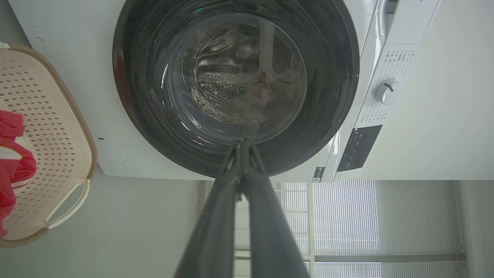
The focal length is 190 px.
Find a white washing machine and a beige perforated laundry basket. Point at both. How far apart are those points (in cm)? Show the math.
White washing machine: at (65, 42), depth ≈ 38.9 cm
Beige perforated laundry basket: at (49, 162), depth ≈ 42.8 cm
Offset in the image plane ≈ 27.5 cm
Depth offset = 42.8 - 38.9 = 3.9 cm
Total distance = √(offset in the image plane² + depth offset²) = √(27.5² + 3.9²) = 27.8 cm
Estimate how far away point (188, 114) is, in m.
0.492
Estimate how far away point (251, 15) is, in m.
0.368
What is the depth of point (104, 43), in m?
0.386
